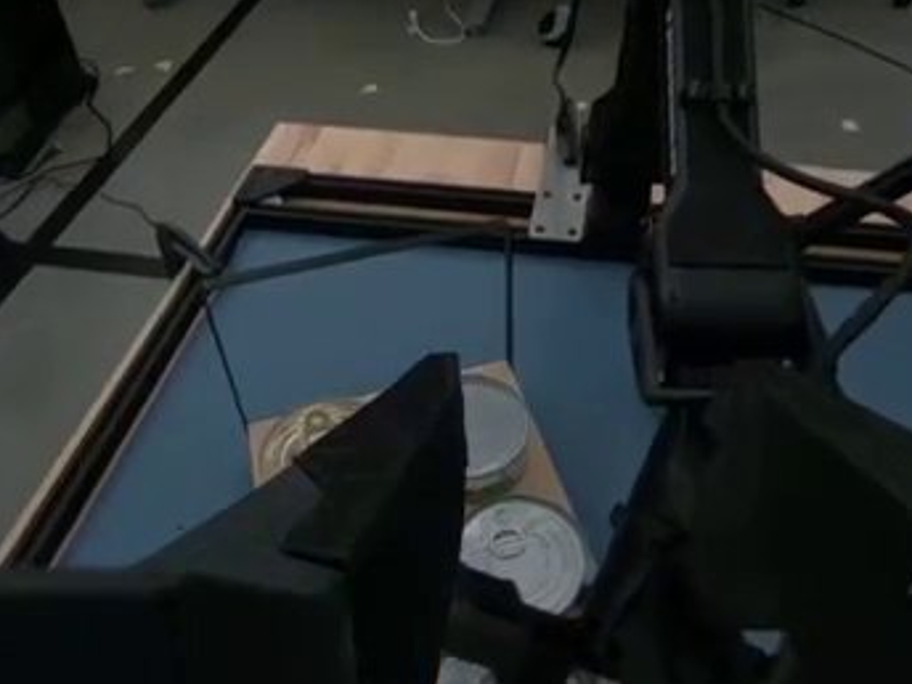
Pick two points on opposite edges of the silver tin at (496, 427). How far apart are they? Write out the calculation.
Physical span ≈ 7.6 cm
Edge pixels: (494, 381), (500, 490)
Span in the image = √((500 − 494)² + (490 − 381)²) = 109 px
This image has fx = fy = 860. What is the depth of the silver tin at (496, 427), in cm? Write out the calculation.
Depth = focal length × physical span ÷ span in the image = 860 × 7.6 ÷ 109 = 60.0 cm
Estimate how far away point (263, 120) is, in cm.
258.2
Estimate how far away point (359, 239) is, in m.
0.85
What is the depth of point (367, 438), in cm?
8.0
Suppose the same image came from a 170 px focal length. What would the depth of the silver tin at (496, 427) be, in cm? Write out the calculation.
Depth = focal length × physical span ÷ span in the image = 170 × 7.6 ÷ 109 = 11.9 cm
